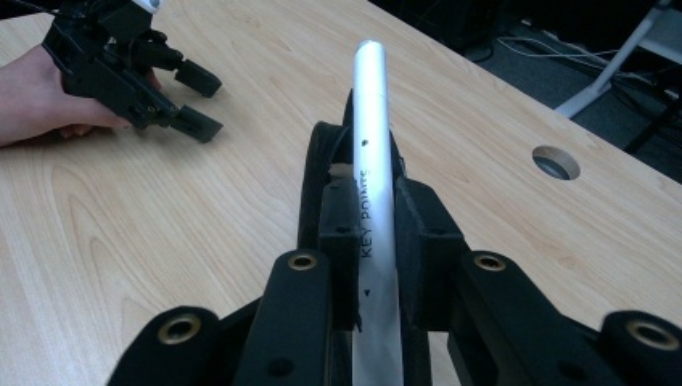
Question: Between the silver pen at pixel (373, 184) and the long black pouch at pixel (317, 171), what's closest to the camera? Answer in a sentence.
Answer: Of the silver pen at pixel (373, 184) and the long black pouch at pixel (317, 171), the camera is closer to the silver pen.

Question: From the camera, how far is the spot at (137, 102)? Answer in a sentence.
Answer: Measured from the camera, the spot at (137, 102) is 10.3 inches away.

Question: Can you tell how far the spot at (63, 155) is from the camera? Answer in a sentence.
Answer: The spot at (63, 155) is at a depth of 11.9 inches.

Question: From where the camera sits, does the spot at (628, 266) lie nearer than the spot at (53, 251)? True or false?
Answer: False.

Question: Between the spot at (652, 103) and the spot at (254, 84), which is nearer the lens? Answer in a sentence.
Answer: Measured from the camera, the closer of the spot at (254, 84) and the spot at (652, 103) is the spot at (254, 84).

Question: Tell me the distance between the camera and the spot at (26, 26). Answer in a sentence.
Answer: The distance between the lens and the spot at (26, 26) is 16.6 inches.

